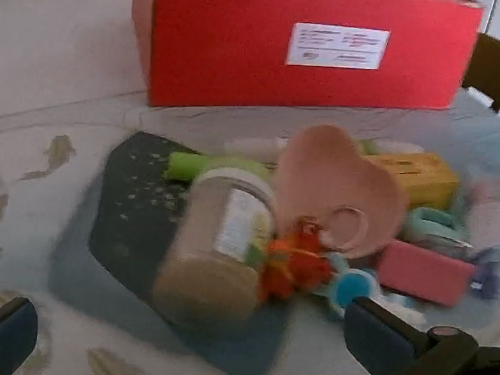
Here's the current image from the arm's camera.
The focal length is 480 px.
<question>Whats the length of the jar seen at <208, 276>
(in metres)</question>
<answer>About 0.074 m</answer>
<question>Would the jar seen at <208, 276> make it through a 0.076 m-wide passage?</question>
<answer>Yes</answer>
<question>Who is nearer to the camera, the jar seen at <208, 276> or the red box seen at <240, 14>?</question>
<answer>The jar</answer>
